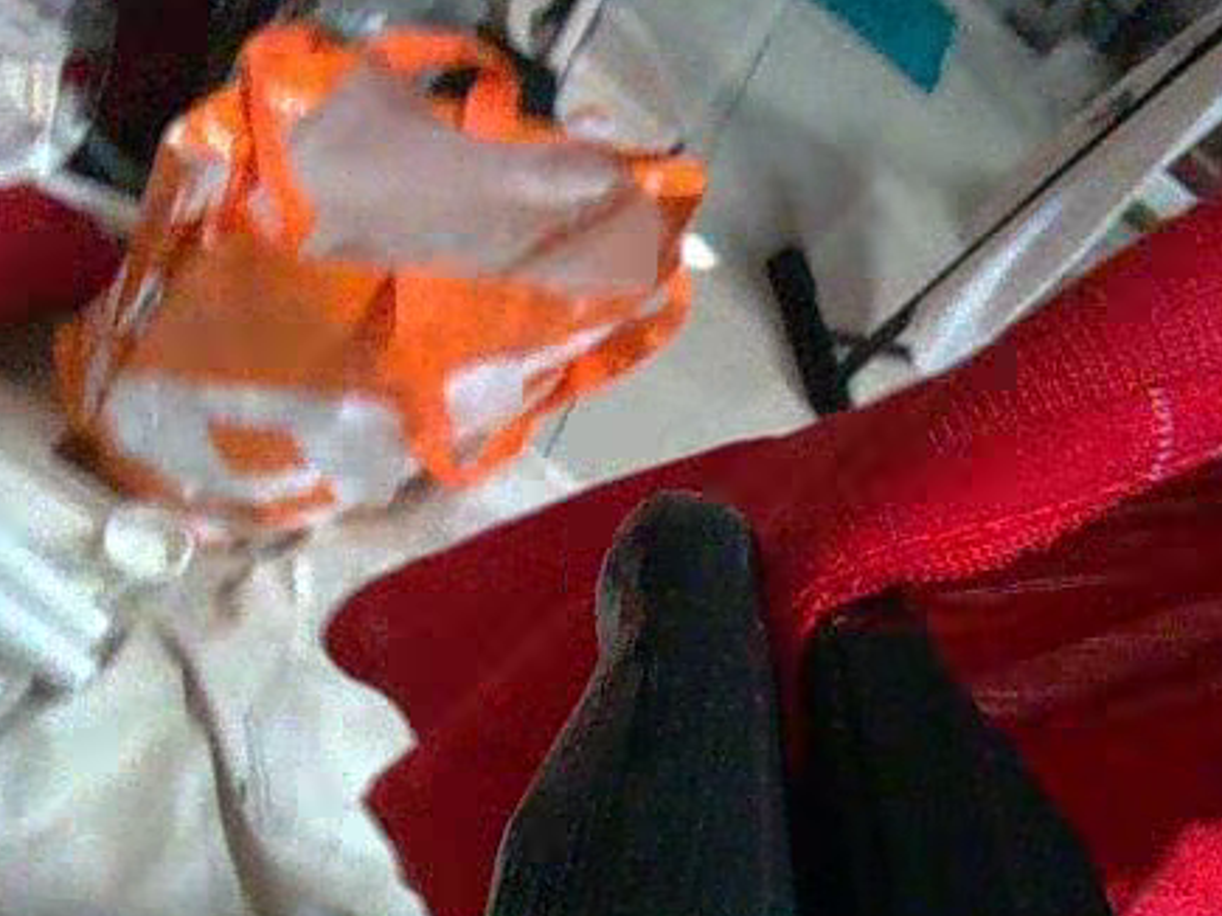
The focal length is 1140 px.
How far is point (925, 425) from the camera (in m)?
0.087
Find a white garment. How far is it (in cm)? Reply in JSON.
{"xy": [167, 830], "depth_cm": 69.8}
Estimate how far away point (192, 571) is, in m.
0.774
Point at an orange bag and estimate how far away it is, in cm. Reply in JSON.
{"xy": [380, 273], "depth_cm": 62.0}
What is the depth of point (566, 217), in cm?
87.0
